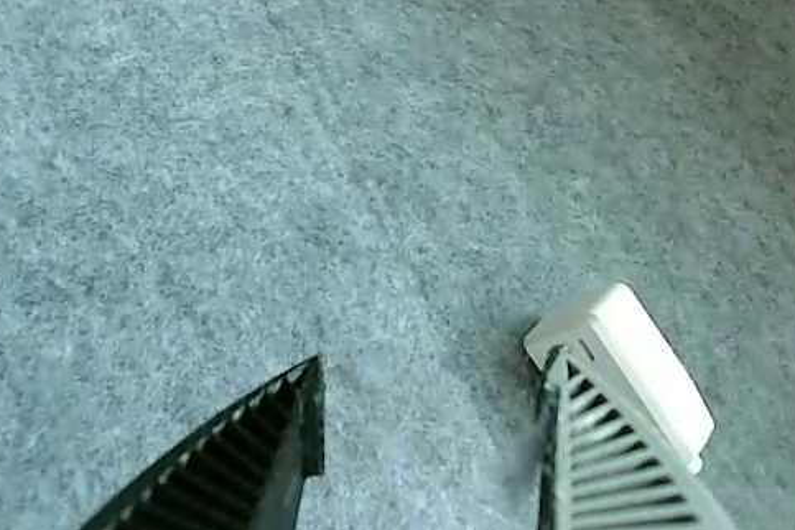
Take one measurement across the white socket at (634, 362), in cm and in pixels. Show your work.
Physical size ≈ 5.0 cm
Edge pixels: (557, 309), (712, 415)
Size in the image = √((712 − 557)² + (415 − 309)²) = 188 px
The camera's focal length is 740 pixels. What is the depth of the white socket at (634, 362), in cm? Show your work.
Distance from the camera = focal length × physical size / size in the image = 740 × 5.0 / 188 = 19.7 cm
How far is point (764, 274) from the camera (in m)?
0.283
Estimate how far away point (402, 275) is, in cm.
21.6
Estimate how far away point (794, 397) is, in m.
0.260
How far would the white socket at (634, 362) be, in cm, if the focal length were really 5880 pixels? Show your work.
Distance from the camera = focal length × physical size / size in the image = 5880 × 5.0 / 188 = 156.4 cm
